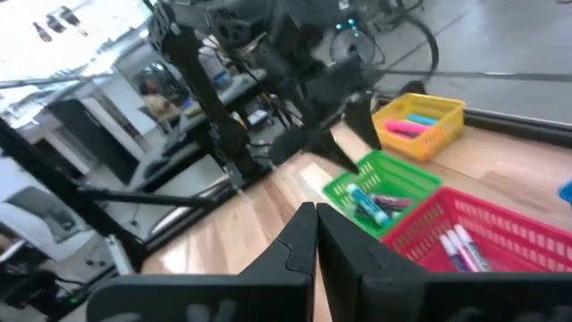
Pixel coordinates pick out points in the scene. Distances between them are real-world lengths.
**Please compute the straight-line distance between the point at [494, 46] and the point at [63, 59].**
It comes to 4.964 meters.

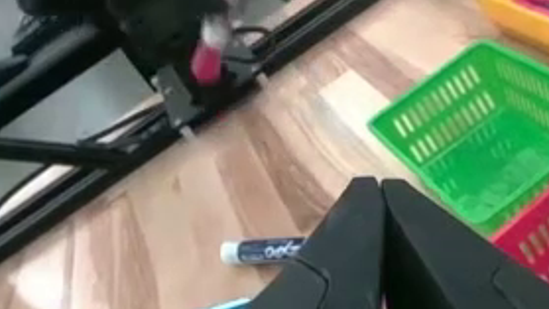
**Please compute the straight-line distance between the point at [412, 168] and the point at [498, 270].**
It comes to 0.354 meters.

